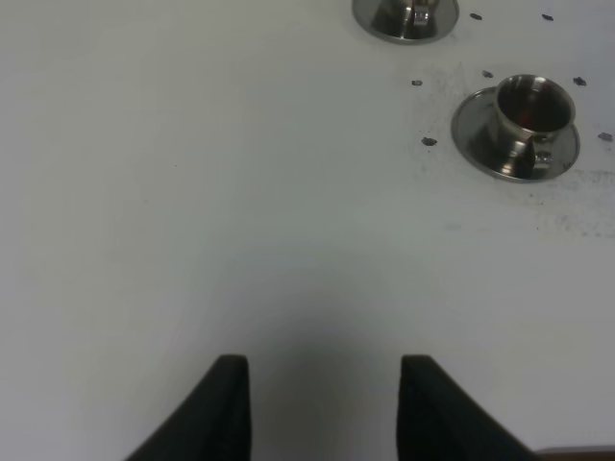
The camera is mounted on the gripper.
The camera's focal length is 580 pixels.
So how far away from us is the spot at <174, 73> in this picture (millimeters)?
472 mm
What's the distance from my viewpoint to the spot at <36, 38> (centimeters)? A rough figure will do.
48 cm
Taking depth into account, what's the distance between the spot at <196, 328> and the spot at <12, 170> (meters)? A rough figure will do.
0.18 m
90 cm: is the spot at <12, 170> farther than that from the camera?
No
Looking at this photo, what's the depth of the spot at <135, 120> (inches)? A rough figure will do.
17 in
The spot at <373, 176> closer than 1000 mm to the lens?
Yes
